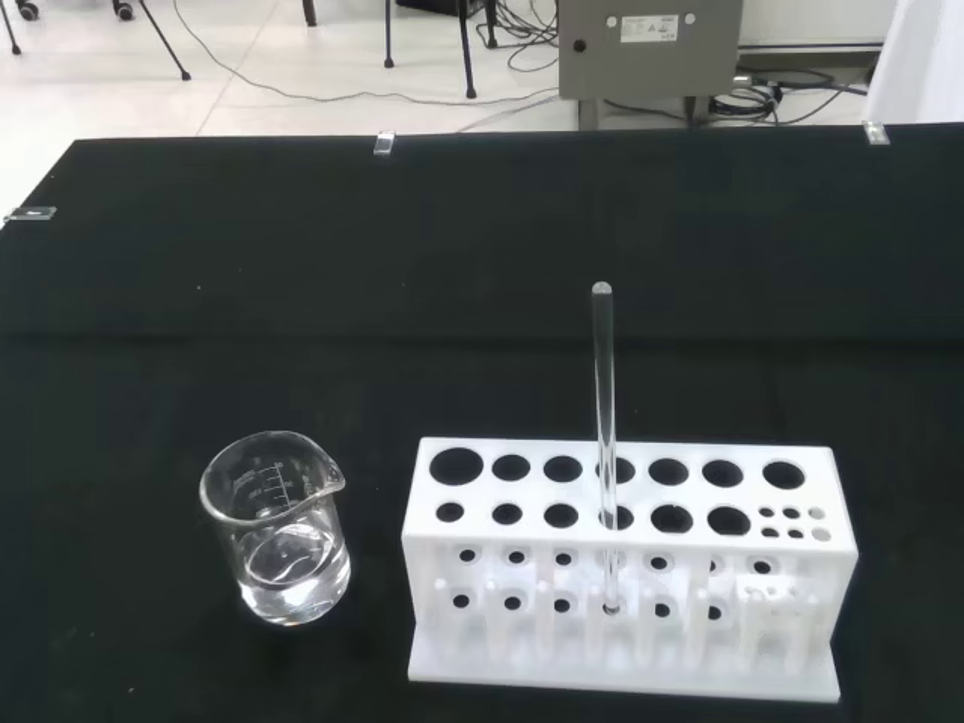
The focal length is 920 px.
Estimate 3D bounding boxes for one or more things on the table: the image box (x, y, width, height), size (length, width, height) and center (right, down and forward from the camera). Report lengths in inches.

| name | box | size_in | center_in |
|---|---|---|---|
| clear glass beaker | [200, 431, 151, 194] | [2.7, 2.7, 3.9] | [-4.5, 3.8, 21.0] |

